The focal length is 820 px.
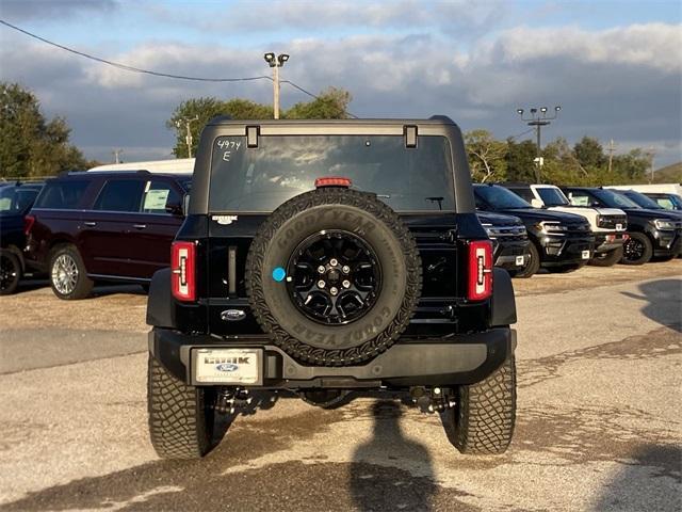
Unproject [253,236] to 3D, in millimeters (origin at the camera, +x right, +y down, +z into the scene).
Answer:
(-462, -104, 4293)

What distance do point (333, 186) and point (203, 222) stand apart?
74 cm

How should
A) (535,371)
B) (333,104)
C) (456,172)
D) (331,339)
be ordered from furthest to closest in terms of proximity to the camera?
(333,104) → (535,371) → (456,172) → (331,339)

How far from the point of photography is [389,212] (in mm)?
4000

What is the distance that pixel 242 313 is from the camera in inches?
168

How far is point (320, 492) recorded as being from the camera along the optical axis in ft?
13.9

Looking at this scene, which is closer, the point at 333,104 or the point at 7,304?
the point at 7,304

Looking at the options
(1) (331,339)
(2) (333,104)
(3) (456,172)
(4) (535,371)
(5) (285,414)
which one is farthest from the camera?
(2) (333,104)

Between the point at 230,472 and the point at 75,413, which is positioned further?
the point at 75,413

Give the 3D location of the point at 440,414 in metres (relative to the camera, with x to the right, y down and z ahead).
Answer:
(0.71, 1.13, 5.81)

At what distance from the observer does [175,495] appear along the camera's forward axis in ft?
13.8

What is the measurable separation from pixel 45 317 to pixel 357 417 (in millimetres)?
6171

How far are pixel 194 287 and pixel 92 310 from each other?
710 cm

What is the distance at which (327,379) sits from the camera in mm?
4109

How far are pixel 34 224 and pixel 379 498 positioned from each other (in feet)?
30.1

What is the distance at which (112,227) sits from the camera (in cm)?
1108

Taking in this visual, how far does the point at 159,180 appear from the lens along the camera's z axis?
10992 mm

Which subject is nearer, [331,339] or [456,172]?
[331,339]

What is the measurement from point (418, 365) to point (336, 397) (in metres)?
1.11

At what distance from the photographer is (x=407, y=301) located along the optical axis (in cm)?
396

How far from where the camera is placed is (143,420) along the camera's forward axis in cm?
562

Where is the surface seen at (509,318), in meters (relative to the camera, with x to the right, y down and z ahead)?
(0.94, 0.35, 4.55)

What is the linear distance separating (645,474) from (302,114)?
53.9 m
